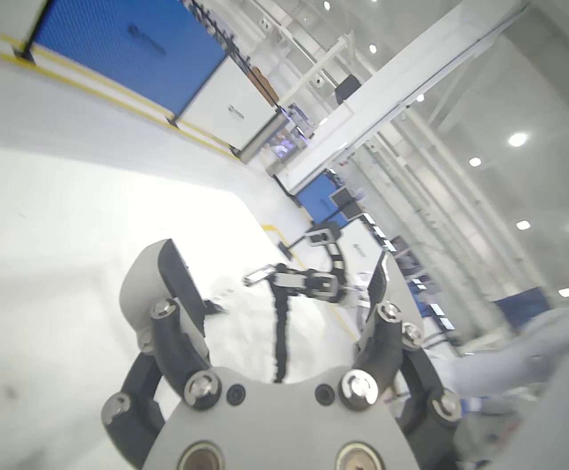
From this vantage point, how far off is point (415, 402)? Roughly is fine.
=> Maybe 7 cm.
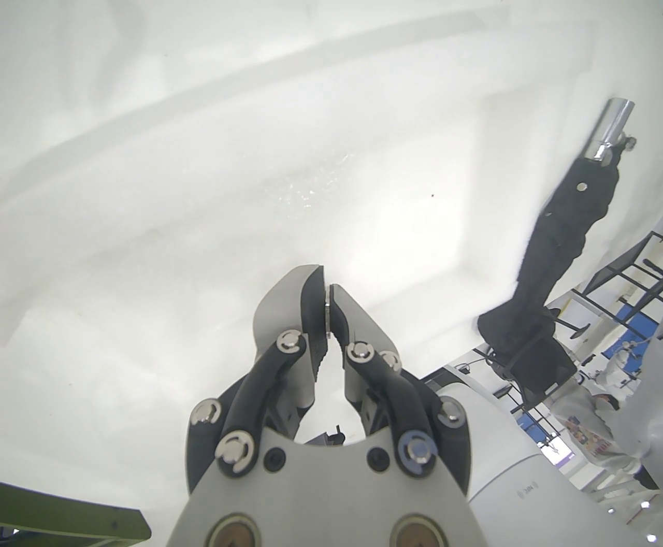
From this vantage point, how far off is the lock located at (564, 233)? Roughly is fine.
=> Maybe 23 cm.
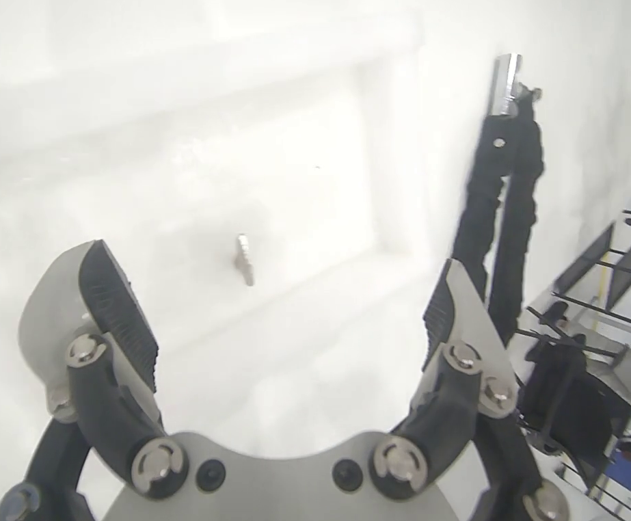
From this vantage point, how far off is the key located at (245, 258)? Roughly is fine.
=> Maybe 18 cm.
